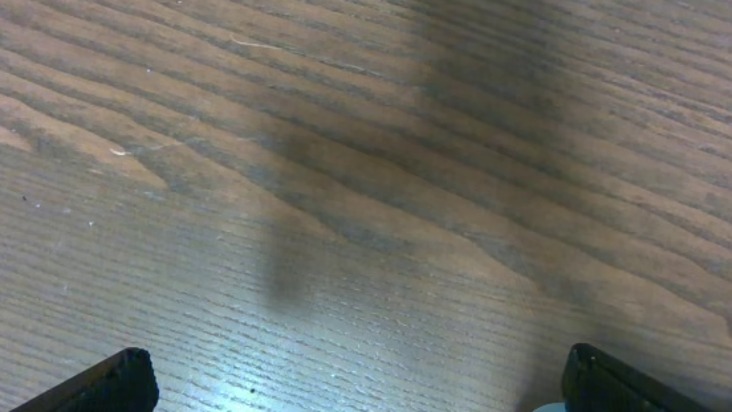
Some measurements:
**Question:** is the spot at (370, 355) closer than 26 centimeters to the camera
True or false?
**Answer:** true

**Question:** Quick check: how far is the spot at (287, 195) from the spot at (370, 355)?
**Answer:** 7.5 centimeters

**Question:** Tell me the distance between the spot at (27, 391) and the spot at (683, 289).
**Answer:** 27.9 centimeters

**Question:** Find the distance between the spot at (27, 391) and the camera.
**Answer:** 17.0 centimeters

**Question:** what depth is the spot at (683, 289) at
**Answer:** 18.4 centimeters

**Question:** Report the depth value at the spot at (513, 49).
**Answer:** 18.9 centimeters

